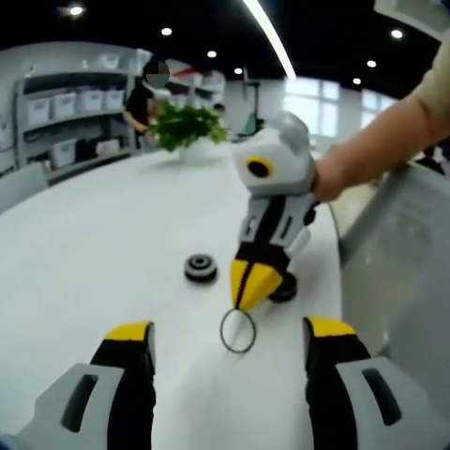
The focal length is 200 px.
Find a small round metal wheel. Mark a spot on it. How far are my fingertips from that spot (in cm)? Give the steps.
Where the fingertips would meet: pixel (230, 323), depth ≈ 11.6 cm
Small round metal wheel: pixel (200, 266), depth ≈ 23.9 cm
Forward = object depth − fingertip depth = 23.9 − 11.6 = 12.3 cm
Right of the fingertips ≈ -3.4 cm
Down from the fingertips ≈ -1.4 cm
Straight-line distance = √(forward² + right² + down²) = √(12.3² + (-3.4)² + (-1.4)²) = 12.8 cm
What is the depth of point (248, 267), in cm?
19.0
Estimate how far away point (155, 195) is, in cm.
51.7
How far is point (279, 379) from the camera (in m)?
0.13
